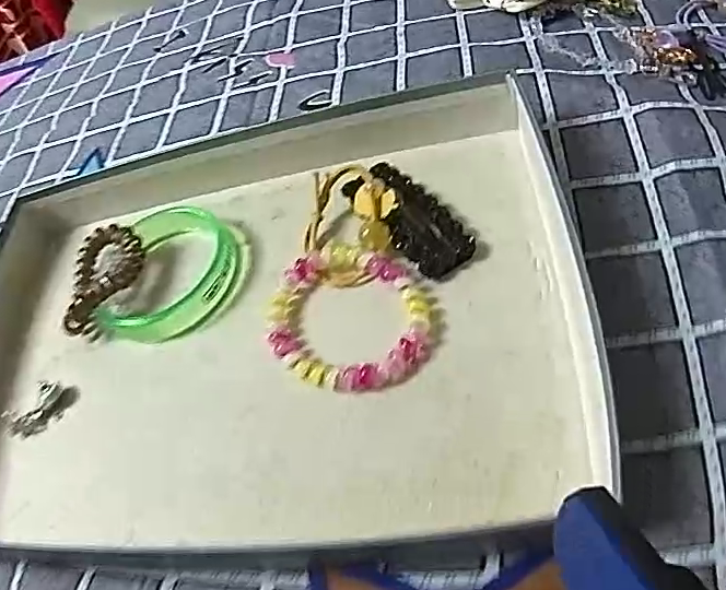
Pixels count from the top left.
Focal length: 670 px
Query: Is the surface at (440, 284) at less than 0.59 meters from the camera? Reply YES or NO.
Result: YES
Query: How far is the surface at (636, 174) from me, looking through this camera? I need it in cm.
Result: 29.0 centimeters
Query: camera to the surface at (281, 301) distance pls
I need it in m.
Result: 0.290 meters
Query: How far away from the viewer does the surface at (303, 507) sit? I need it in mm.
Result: 235 millimeters
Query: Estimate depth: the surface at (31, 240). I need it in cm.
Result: 36.1 centimeters
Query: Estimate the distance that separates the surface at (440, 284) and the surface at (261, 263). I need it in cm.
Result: 8.6 centimeters
